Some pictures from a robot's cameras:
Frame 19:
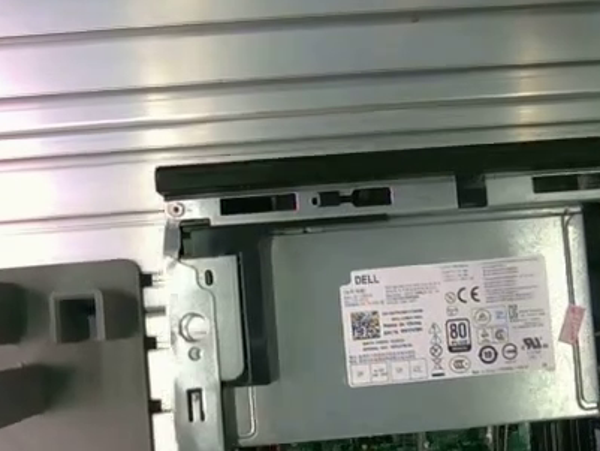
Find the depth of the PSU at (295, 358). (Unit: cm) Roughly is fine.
approximately 21 centimeters
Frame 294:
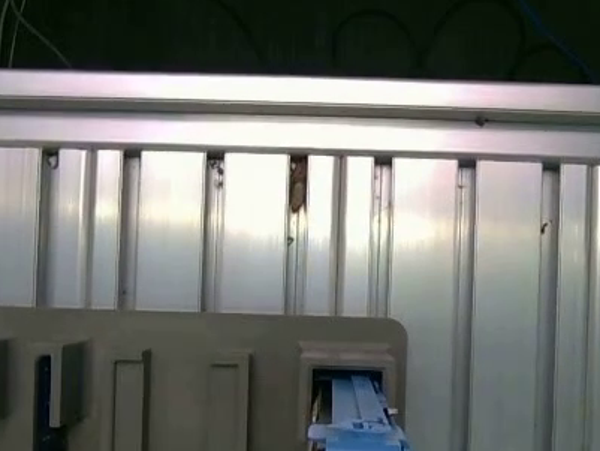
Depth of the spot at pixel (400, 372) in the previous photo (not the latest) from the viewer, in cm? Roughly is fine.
approximately 21 centimeters
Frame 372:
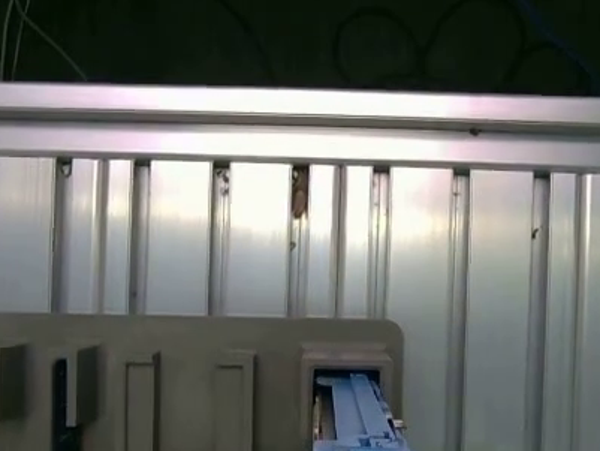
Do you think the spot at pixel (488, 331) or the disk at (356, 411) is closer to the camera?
the disk at (356, 411)
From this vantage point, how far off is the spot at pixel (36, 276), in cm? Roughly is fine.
approximately 30 centimeters
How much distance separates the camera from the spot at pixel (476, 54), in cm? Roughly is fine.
approximately 115 centimeters
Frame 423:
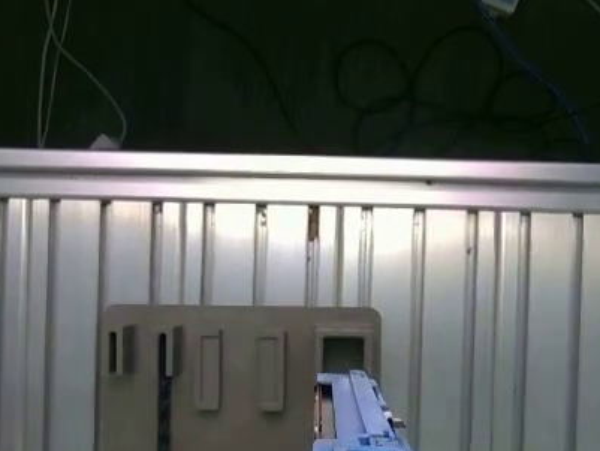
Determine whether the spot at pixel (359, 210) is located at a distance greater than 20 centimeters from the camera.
yes
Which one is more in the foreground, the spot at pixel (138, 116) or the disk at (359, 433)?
the disk at (359, 433)
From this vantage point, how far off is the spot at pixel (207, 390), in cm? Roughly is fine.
approximately 43 centimeters
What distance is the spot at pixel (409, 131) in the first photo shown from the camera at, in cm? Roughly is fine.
approximately 39 centimeters
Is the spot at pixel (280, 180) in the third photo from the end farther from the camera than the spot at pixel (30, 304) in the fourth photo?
no
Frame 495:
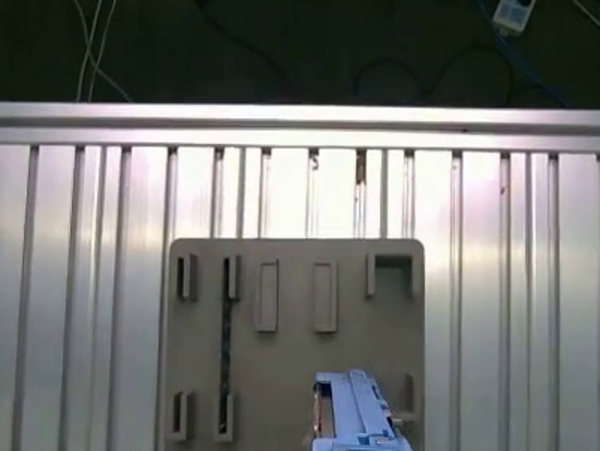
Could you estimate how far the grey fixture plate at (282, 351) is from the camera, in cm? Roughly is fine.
approximately 47 centimeters
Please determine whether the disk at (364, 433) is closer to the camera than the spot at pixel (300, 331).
yes
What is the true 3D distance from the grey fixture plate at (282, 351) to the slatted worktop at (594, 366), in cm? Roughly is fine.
approximately 25 centimeters
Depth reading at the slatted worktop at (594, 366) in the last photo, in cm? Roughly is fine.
approximately 46 centimeters
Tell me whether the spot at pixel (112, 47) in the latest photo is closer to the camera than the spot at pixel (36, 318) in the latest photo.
no
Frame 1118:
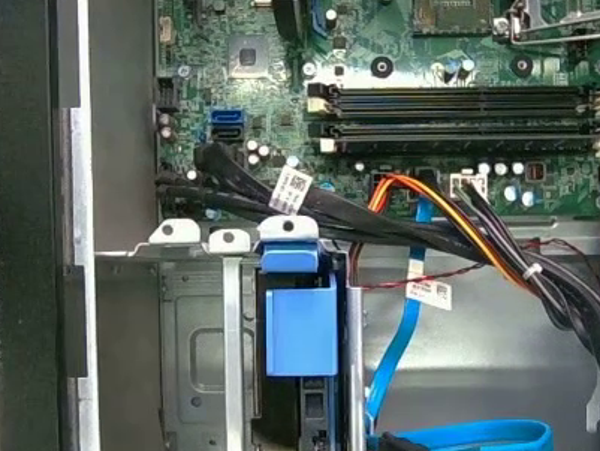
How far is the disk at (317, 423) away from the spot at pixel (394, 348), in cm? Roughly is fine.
approximately 9 centimeters
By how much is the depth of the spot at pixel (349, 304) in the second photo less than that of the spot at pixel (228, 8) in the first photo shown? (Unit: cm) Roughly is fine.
12 centimeters
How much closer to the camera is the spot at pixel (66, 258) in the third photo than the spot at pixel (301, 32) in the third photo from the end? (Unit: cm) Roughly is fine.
103 centimeters
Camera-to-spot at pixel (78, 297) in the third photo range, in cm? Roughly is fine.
approximately 30 centimeters
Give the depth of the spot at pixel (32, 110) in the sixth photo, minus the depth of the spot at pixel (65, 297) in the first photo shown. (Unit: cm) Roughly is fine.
-17 centimeters
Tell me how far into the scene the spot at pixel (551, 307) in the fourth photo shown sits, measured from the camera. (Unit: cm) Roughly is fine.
approximately 44 centimeters
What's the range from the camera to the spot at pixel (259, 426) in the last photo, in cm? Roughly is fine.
approximately 18 centimeters
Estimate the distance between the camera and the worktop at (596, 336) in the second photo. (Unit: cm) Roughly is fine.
approximately 27 centimeters
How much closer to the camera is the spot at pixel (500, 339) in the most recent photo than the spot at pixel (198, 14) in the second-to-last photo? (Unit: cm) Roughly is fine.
113 centimeters
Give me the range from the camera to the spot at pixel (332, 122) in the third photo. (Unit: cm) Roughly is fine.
approximately 30 centimeters
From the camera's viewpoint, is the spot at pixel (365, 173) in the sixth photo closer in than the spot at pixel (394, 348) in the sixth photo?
no
